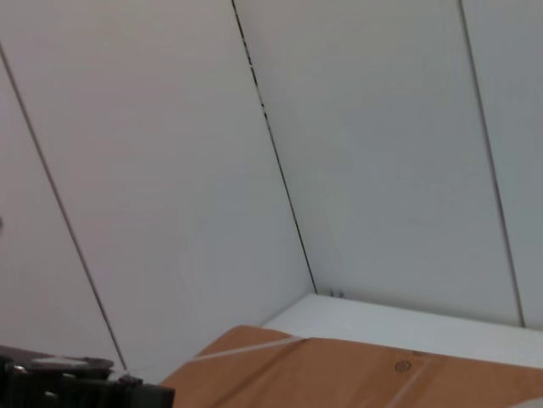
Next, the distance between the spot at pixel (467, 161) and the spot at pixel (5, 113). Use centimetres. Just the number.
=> 61.1
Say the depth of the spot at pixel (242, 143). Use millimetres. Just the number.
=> 916
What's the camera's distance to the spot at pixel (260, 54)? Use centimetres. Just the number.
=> 90.3
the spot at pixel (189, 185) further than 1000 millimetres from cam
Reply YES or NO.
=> NO
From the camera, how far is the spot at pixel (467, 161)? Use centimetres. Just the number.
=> 70.0
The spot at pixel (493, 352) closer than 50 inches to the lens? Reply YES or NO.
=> YES
